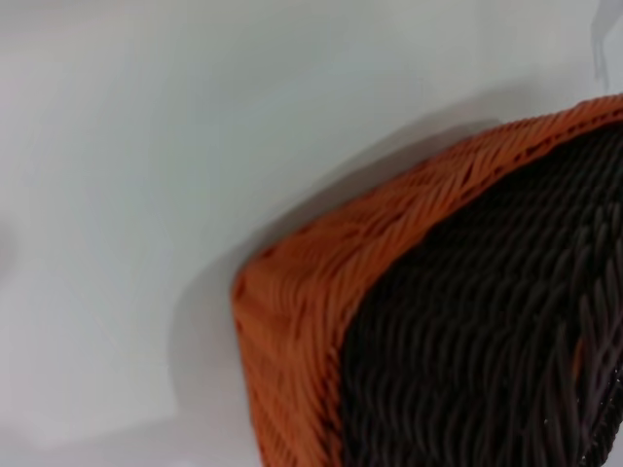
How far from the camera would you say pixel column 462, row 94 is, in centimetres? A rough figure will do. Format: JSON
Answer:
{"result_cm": 33}
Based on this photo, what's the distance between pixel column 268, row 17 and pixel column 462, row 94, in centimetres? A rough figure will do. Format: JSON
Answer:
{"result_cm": 14}
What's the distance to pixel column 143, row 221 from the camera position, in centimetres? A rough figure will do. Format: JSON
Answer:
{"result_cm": 23}
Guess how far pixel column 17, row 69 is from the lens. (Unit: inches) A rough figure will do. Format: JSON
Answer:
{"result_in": 7}
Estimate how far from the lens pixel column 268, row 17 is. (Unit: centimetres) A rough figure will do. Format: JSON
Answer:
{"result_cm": 24}
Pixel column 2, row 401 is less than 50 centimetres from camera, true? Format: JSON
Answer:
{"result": true}
